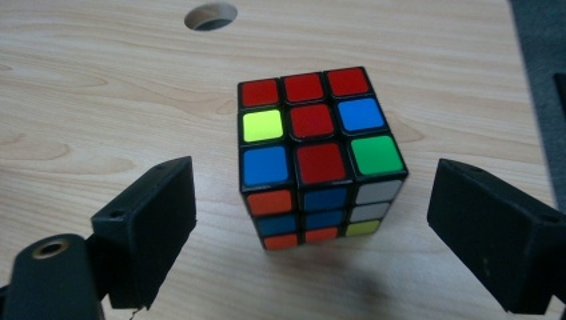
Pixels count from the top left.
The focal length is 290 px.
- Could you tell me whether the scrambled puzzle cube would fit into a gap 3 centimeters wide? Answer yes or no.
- no
